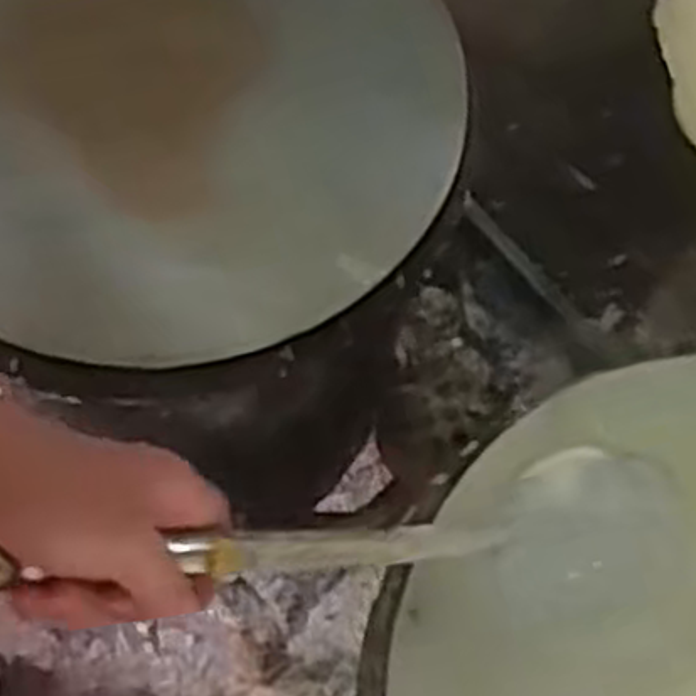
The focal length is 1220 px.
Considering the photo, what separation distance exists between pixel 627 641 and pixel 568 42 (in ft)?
4.53

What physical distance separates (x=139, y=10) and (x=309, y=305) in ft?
0.80

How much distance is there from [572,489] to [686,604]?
7.2cm

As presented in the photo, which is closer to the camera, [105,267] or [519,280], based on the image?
[105,267]

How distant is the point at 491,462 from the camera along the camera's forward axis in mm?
692

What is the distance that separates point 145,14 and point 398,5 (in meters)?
0.17

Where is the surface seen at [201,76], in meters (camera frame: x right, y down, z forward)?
(-0.097, -0.180, 0.791)

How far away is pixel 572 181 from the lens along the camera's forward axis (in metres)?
1.77

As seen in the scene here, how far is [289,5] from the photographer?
78.6cm

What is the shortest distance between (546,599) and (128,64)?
0.43 metres

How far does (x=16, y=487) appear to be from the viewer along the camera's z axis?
1.344 ft

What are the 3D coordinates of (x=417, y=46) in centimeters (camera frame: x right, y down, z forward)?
(4.4, -19.2, 76.9)

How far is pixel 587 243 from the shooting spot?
71.03 inches

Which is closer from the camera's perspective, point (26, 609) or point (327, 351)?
point (26, 609)

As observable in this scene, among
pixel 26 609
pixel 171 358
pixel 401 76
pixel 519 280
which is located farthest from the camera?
pixel 519 280

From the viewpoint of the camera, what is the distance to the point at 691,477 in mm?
704

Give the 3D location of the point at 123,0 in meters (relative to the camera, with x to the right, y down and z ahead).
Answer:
(-0.150, -0.233, 0.792)

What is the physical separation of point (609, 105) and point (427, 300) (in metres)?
0.97

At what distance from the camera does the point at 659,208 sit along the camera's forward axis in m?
1.76

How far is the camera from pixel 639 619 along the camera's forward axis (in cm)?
60.1

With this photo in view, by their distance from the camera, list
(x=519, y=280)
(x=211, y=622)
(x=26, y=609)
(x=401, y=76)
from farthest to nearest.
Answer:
1. (x=519, y=280)
2. (x=211, y=622)
3. (x=401, y=76)
4. (x=26, y=609)

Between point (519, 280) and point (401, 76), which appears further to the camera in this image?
point (519, 280)

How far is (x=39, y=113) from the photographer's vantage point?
0.78 meters
